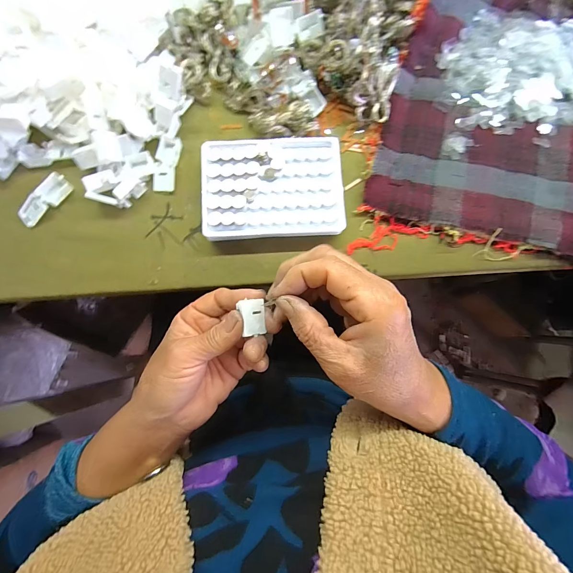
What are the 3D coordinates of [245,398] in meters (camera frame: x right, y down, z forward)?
(-0.048, 0.129, 0.357)

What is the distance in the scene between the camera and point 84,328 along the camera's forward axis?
0.940 metres

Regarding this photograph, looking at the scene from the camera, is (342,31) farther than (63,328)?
No

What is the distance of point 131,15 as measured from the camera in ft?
1.005

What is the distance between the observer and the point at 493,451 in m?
0.236

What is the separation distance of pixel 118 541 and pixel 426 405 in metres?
0.215

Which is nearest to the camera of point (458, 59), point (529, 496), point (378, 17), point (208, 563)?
point (208, 563)

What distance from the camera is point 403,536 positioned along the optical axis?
0.570 ft

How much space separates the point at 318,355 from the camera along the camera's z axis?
0.631 feet

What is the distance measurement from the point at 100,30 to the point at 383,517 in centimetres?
46.1

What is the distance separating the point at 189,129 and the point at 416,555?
38.3 cm

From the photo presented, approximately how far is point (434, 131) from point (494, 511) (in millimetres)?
311

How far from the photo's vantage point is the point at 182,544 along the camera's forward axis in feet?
0.601

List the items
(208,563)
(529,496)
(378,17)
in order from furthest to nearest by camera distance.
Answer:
(378,17)
(529,496)
(208,563)

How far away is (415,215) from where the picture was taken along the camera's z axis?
298 millimetres

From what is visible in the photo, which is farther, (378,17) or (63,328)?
(63,328)

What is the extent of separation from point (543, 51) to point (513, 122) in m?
0.079

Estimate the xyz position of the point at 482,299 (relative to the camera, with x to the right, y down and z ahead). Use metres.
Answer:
(0.595, 0.040, 0.946)

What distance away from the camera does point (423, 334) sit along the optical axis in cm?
104.7

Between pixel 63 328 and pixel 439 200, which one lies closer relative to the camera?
pixel 439 200

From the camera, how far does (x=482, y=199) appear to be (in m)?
0.301

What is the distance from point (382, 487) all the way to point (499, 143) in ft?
1.086

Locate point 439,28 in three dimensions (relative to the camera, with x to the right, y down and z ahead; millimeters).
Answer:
(154, -261, 314)
